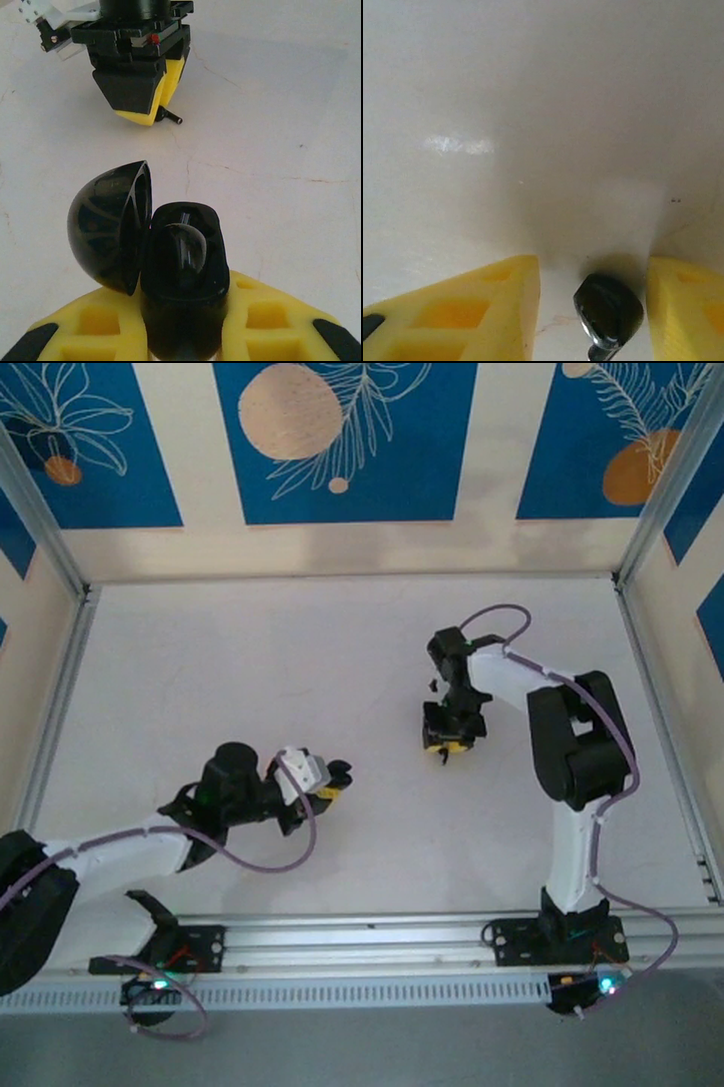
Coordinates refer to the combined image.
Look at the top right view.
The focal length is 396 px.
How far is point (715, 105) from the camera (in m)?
0.07
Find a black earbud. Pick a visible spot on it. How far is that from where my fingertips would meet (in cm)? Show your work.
Where the fingertips would meet: pixel (593, 274), depth ~ 9.4 cm
Black earbud: pixel (608, 312), depth ~ 9.0 cm
Forward = object depth - fingertip depth = 9.0 - 9.4 = -0.4 cm
Right of the fingertips ~ 0.3 cm
Down from the fingertips ~ 0.8 cm
Distance = sqrt(forward**2 + right**2 + down**2) = sqrt((-0.4)**2 + 0.3**2 + 0.8**2) = 0.9 cm
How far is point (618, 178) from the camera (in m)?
0.08
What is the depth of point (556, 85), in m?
0.07
